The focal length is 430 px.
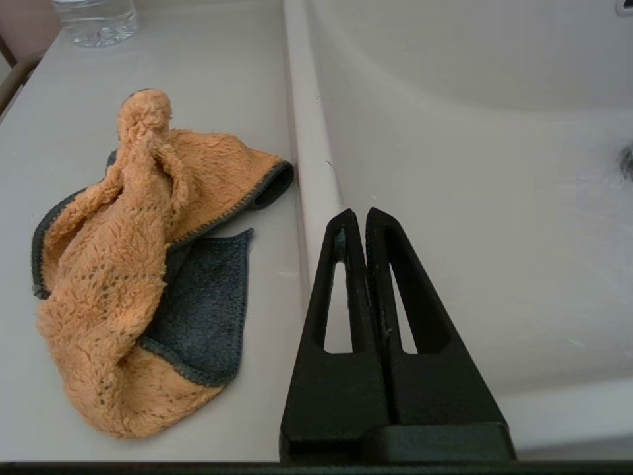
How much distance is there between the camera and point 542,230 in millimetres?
287

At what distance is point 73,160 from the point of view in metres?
0.30

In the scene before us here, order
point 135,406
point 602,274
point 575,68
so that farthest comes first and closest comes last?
1. point 575,68
2. point 602,274
3. point 135,406

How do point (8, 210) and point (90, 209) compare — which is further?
point (8, 210)

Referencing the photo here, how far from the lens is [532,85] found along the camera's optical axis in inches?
14.46

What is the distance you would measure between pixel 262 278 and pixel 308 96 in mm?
94

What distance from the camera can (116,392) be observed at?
0.542 feet

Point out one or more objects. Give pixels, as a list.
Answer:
- towel (144,263)

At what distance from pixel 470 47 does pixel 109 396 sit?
354 mm

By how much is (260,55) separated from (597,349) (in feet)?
1.10

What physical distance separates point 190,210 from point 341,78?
0.19 metres

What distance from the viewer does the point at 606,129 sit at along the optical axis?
35.6cm

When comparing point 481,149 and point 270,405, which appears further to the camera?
point 481,149

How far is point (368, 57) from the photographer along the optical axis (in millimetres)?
357

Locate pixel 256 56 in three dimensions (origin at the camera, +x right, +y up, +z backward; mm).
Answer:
(-52, 159, -378)

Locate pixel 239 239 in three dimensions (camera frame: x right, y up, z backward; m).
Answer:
(-0.043, -0.001, -0.242)

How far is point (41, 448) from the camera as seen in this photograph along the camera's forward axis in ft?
0.58

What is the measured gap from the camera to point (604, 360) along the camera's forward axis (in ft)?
0.74
